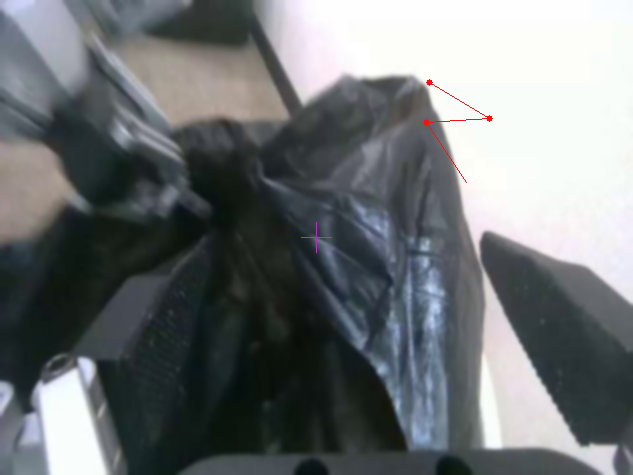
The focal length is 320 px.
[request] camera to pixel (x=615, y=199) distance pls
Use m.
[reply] 0.341
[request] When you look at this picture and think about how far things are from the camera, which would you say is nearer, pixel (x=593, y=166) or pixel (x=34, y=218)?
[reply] pixel (x=593, y=166)
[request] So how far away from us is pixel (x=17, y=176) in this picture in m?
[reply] 0.564
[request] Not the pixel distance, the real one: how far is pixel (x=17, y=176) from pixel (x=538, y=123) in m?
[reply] 0.825
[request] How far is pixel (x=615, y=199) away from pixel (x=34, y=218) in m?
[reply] 0.826
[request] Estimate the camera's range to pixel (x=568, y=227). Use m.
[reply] 0.382
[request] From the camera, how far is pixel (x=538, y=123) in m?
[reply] 0.391
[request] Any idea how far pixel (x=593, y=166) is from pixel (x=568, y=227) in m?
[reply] 0.059
